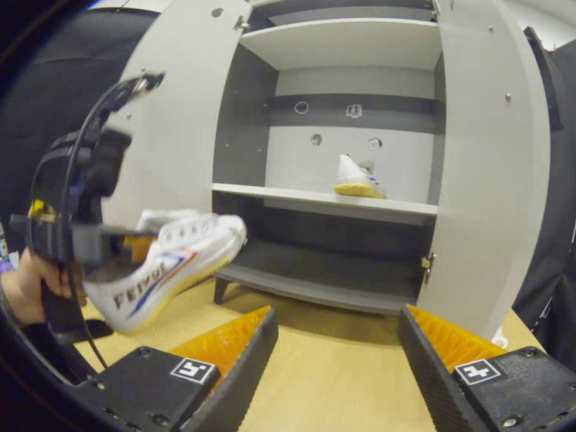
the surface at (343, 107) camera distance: 24.9 inches
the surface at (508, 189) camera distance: 4.6 inches
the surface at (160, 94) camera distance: 13.1 inches
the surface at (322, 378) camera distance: 12.8 inches
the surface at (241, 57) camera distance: 19.8 inches
